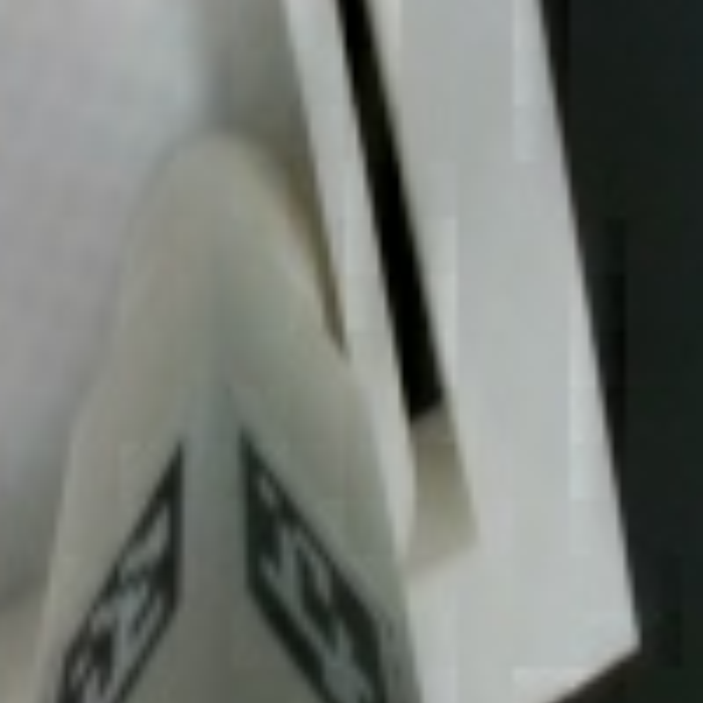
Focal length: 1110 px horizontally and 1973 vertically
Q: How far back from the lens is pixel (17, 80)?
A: About 17.6 centimeters.
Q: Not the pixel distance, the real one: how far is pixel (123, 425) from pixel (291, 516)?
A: 3.2 centimeters or so.
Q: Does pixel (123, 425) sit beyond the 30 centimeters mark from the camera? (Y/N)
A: N
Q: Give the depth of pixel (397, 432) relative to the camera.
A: Roughly 16.9 centimeters.
